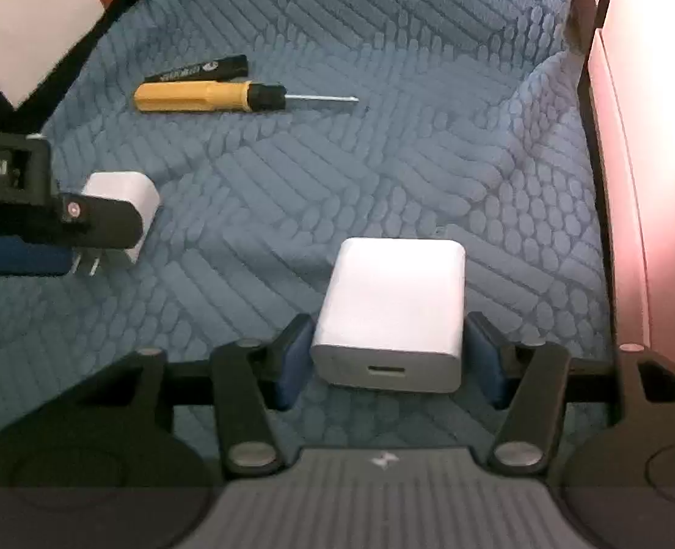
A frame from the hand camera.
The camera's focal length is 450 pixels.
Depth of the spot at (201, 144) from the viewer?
262 mm
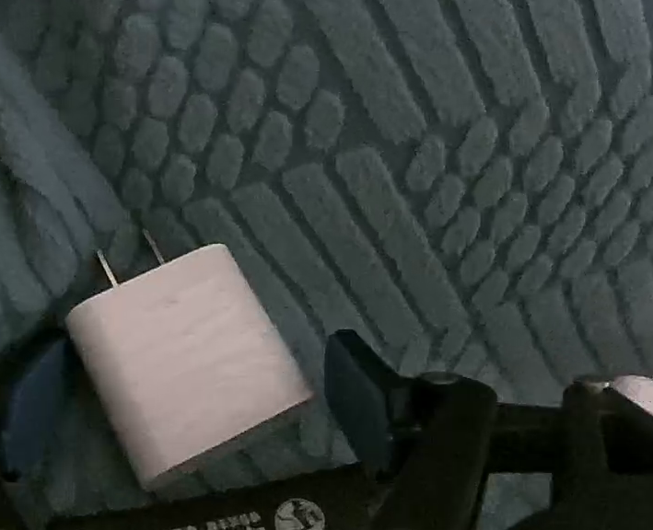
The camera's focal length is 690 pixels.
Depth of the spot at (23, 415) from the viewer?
97 mm
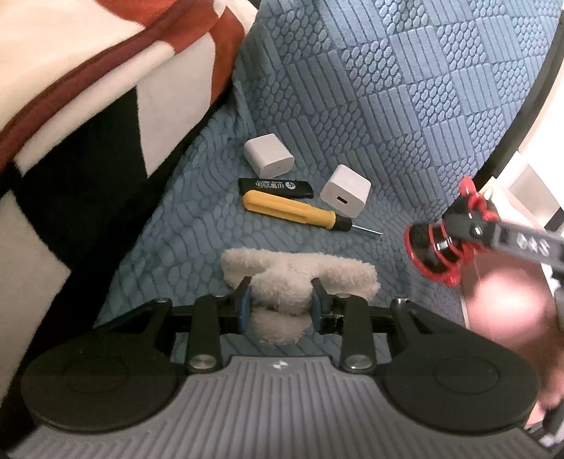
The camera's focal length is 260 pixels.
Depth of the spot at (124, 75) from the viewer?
106 mm
